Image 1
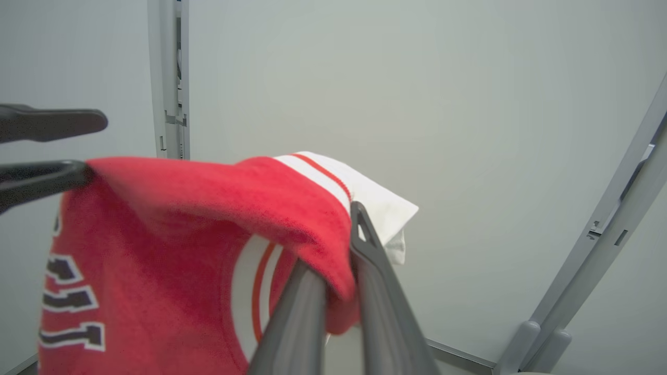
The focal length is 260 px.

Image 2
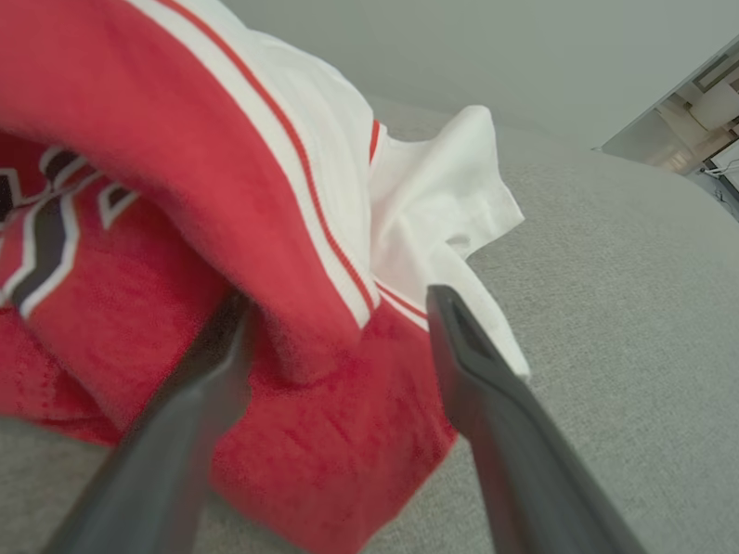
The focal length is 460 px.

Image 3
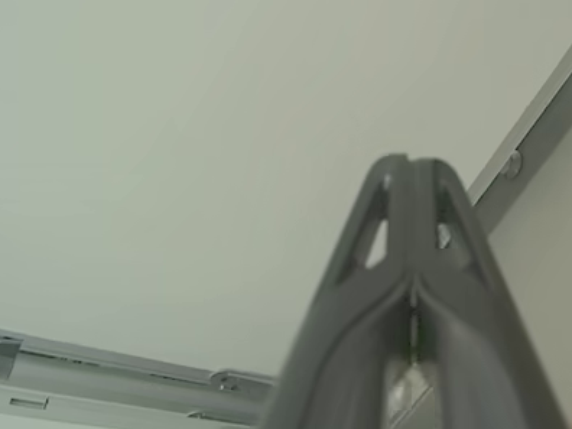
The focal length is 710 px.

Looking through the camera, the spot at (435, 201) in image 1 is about 56.2 centimeters away.
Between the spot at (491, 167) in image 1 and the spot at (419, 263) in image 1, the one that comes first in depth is the spot at (491, 167) in image 1.
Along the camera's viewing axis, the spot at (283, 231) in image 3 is 83.1 centimeters out.
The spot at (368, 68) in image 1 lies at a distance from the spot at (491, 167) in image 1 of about 31.9 centimeters.
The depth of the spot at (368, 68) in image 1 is 51.8 centimeters.
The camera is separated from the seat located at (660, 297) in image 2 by 33.0 centimeters.
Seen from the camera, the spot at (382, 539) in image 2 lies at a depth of 12.5 centimeters.
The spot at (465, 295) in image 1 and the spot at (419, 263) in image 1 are 12.9 centimeters apart.
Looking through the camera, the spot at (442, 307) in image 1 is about 62.6 centimeters away.
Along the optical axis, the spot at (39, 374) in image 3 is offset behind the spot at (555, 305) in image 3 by 13.6 centimeters.
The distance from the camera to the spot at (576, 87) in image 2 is 79.8 centimeters.
